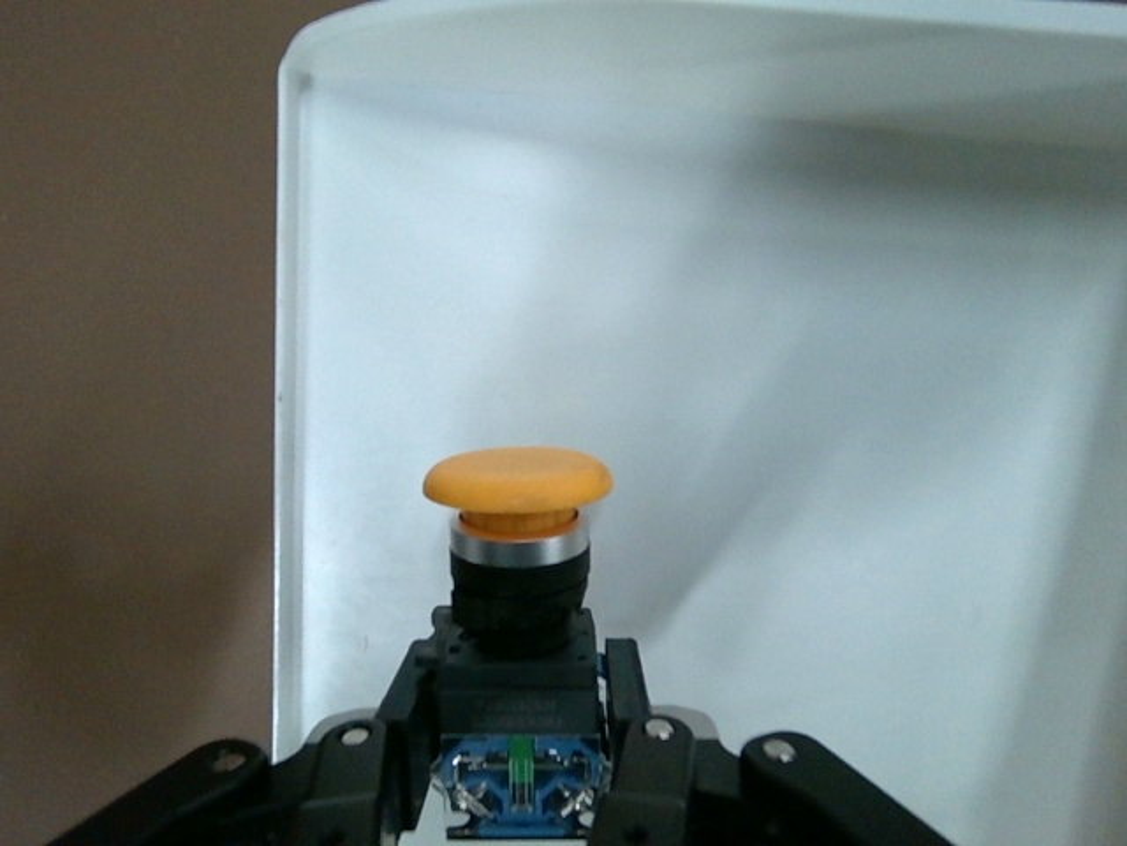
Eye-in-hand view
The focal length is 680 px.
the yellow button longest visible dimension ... 41 mm.
